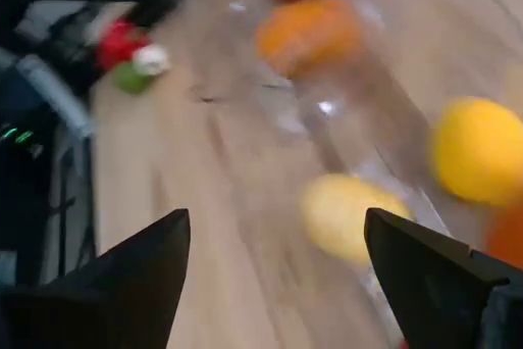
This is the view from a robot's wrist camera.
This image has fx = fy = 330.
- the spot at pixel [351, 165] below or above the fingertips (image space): above
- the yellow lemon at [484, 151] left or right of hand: right
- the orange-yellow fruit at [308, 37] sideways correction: 3.5 cm right
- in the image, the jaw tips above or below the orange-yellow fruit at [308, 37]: below
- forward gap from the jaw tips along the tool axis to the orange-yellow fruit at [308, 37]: 19.4 cm
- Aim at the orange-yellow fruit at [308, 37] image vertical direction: up
